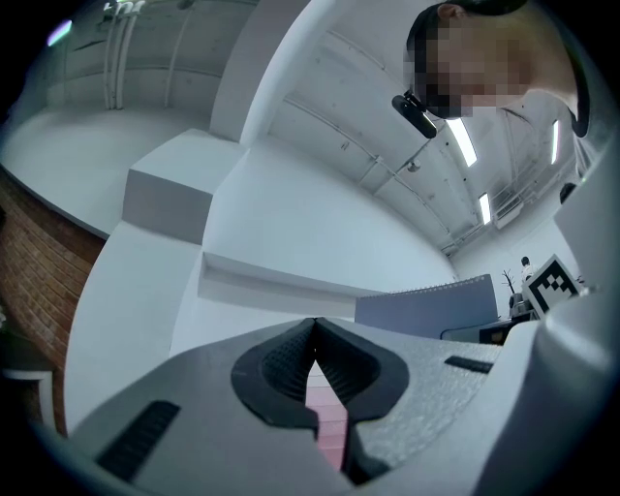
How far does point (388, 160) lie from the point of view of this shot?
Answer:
189.2 centimetres.
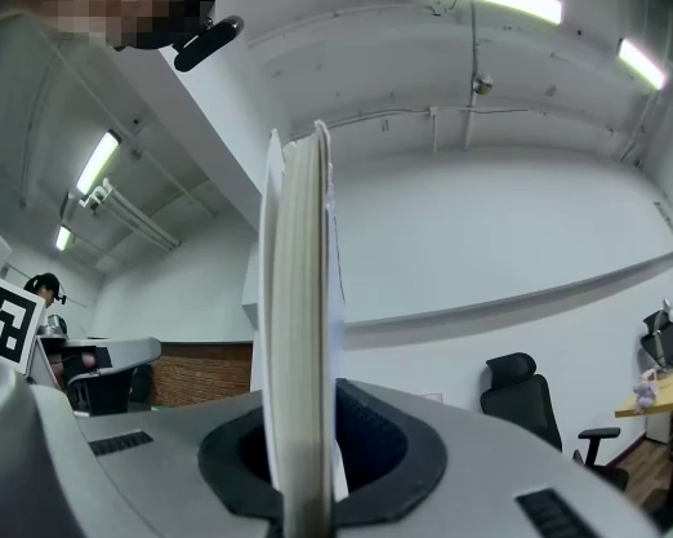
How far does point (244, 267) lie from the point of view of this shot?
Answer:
168.3 centimetres.
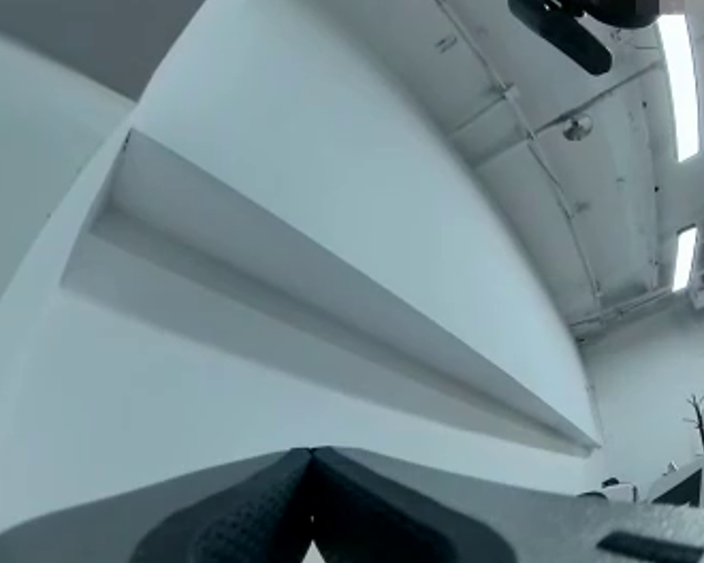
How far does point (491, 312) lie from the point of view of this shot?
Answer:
109.3 centimetres.
